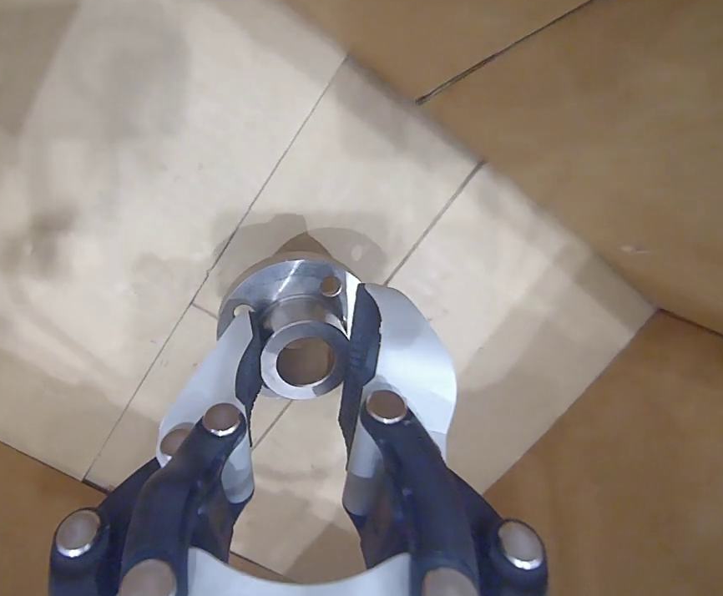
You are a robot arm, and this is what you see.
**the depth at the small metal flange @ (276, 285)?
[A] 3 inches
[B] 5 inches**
B

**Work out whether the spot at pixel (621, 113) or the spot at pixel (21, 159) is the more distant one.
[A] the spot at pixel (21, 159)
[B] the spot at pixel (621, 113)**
A

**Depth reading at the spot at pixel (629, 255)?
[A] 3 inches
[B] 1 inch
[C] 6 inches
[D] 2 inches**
C

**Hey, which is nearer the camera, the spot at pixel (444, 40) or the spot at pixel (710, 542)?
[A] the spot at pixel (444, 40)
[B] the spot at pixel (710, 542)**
A

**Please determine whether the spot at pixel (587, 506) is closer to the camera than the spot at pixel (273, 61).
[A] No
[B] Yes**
A

